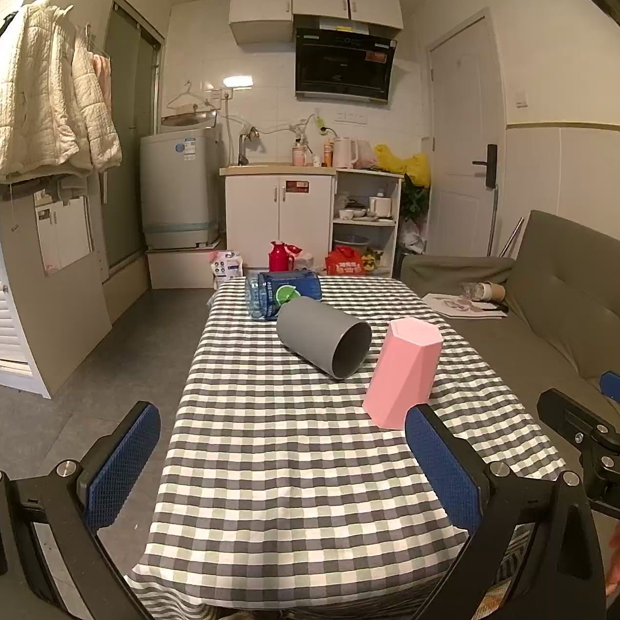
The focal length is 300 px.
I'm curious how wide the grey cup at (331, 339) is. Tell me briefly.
My estimate is 0.067 meters.
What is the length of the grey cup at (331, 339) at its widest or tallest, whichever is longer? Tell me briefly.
Best guess, 0.117 meters.
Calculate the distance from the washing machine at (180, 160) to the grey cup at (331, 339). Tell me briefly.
Straight line: 1.800 meters.
